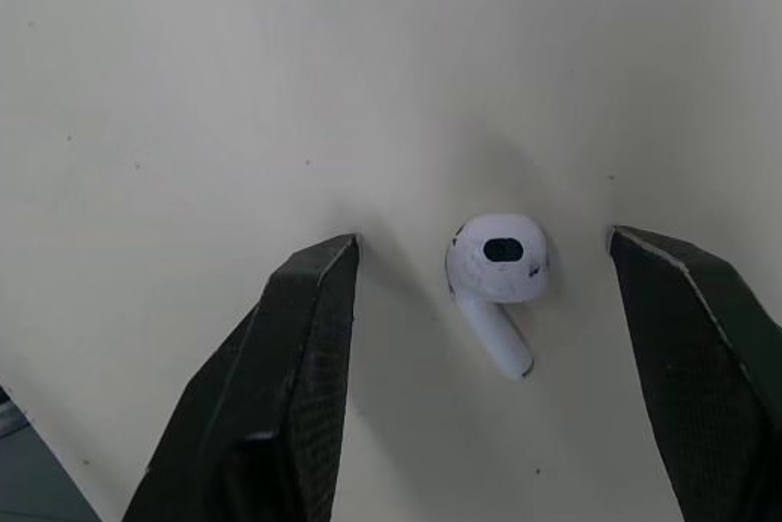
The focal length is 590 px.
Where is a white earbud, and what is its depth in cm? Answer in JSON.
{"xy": [495, 264], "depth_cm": 9.9}
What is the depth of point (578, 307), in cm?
10.6
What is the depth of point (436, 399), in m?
0.110
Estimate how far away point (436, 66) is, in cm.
9.7
